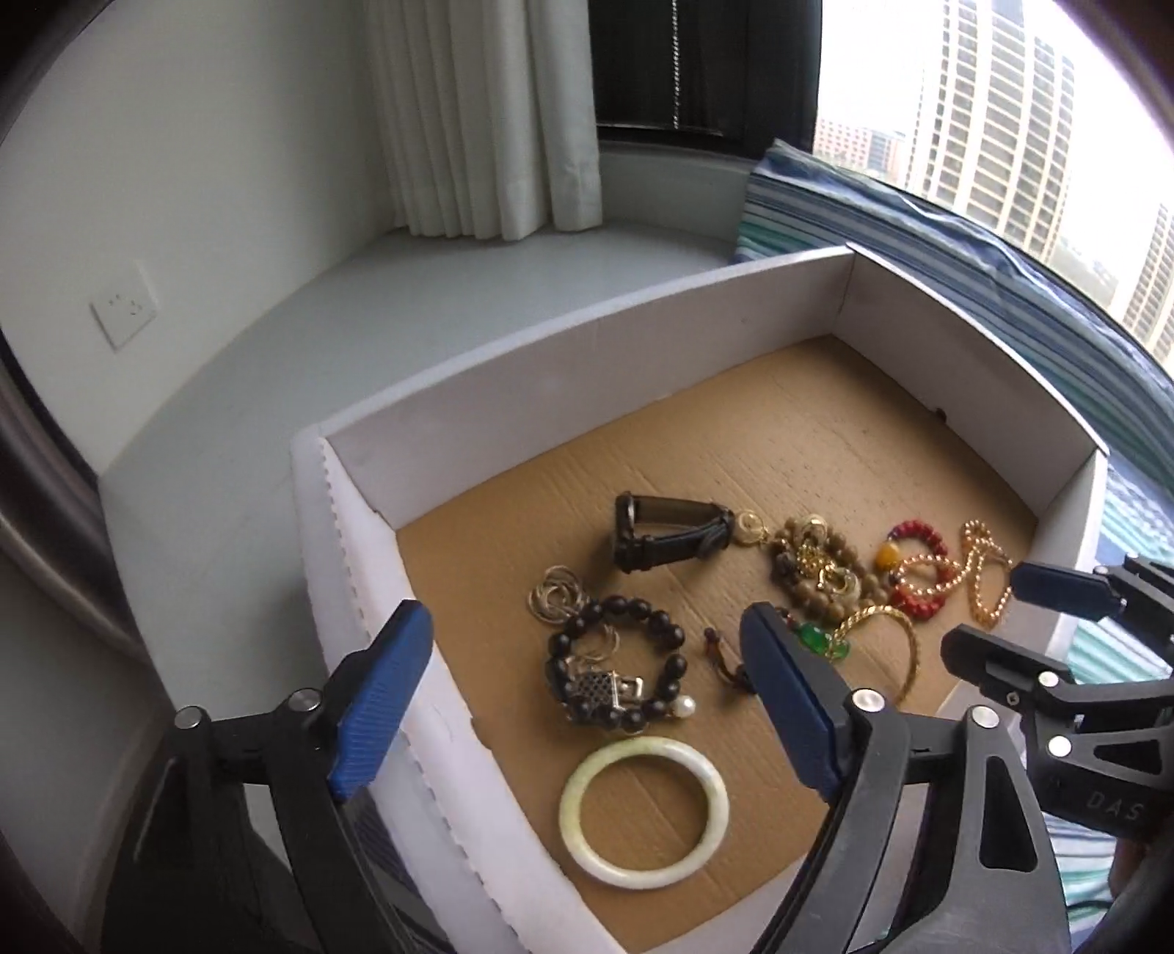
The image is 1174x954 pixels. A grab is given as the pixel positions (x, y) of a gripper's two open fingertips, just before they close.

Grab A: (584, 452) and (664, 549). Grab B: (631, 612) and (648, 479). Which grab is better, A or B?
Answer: B

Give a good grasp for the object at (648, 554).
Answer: [[670, 490], [676, 592]]

